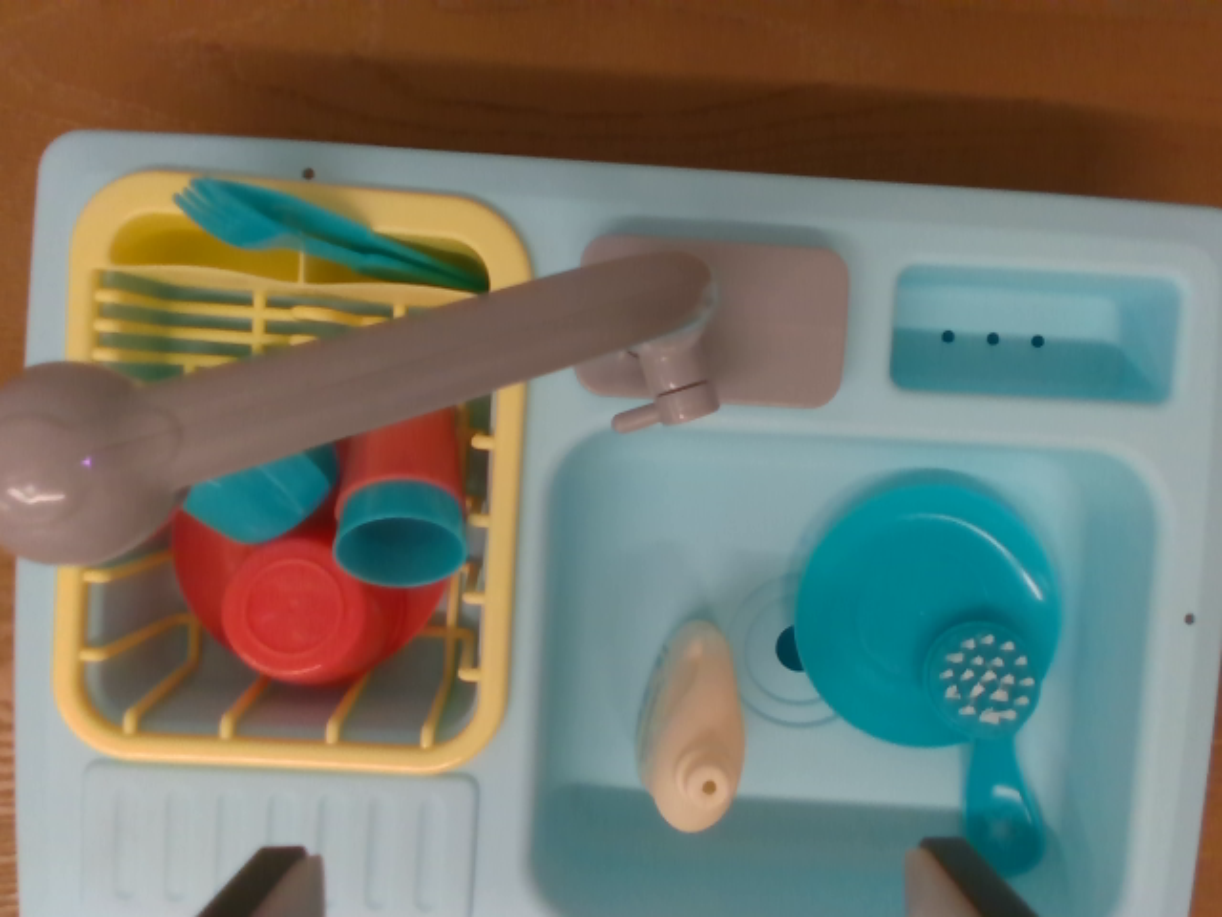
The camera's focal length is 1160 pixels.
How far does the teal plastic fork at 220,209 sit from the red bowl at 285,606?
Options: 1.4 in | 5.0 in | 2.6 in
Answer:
5.0 in
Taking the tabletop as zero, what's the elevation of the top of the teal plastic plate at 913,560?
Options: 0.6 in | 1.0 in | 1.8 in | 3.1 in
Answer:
1.8 in
